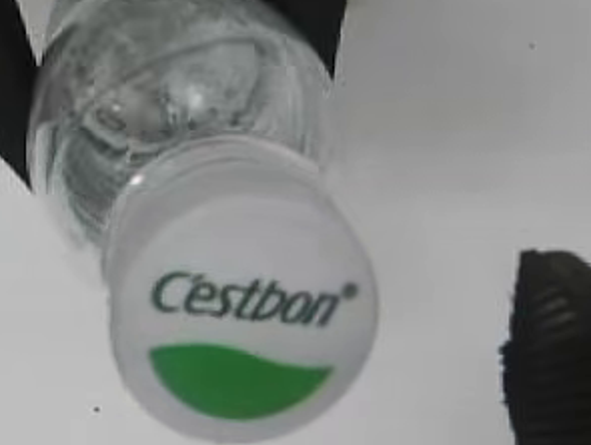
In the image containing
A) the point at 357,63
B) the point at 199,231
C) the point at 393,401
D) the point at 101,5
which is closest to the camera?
the point at 199,231

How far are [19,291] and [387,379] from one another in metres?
0.121

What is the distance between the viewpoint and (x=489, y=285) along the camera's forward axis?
1.064ft

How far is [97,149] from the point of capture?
0.155m

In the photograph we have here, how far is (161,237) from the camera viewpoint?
0.110m

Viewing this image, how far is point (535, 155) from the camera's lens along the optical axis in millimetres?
312

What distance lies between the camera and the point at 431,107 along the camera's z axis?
0.984 ft

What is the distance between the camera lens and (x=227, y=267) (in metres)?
0.110

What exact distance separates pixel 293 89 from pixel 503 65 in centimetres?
14.8

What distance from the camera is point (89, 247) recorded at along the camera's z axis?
0.525ft

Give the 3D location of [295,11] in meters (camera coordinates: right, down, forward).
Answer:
(0.000, -0.045, 0.204)

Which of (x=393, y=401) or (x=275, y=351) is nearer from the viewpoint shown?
(x=275, y=351)

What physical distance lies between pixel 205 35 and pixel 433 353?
0.632 ft

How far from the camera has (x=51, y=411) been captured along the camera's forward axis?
12.23 inches

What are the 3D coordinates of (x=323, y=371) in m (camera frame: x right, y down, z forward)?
(0.003, 0.017, 0.118)

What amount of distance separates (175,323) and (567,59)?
0.223 m

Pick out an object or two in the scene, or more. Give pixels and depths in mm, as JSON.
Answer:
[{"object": "white cap", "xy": [239, 315], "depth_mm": 112}]
